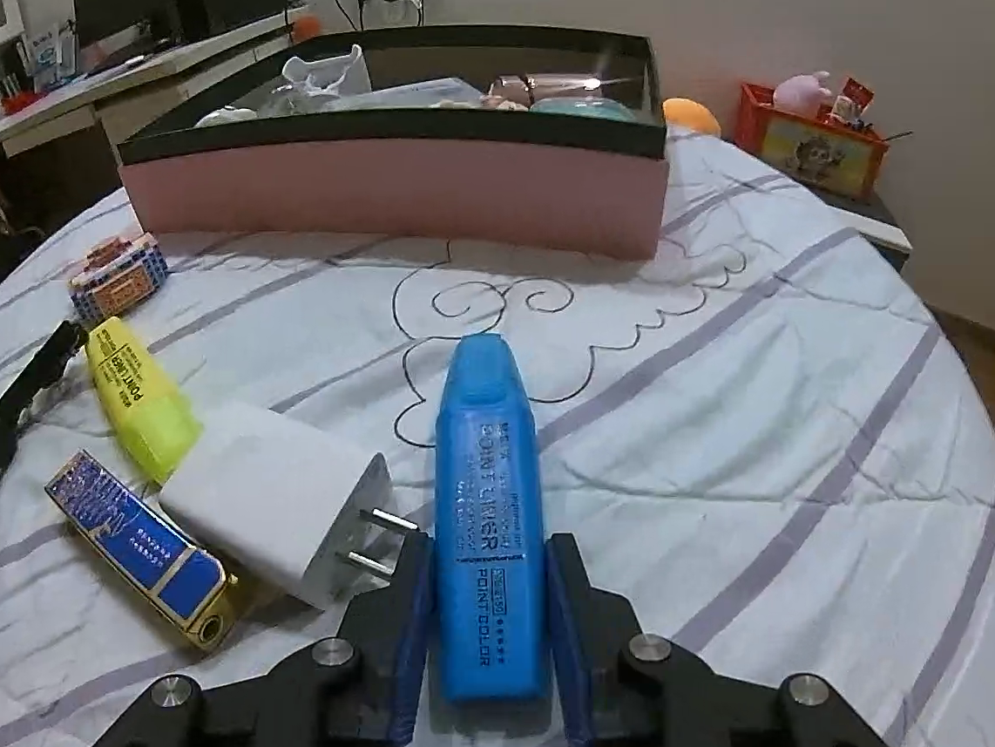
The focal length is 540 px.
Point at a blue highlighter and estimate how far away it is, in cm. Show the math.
Pixel: (488, 517)
Opposite edges: (435, 519), (541, 515)
Size in pixels = √((541 − 435)² + (519 − 515)²) = 106 px
Real size ≈ 2.2 cm
Depth = focal length × real size ÷ size in pixels = 540 × 2.2 ÷ 106 = 11.2 cm
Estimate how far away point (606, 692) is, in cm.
7.0
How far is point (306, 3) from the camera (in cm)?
104.5
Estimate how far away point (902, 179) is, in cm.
97.7
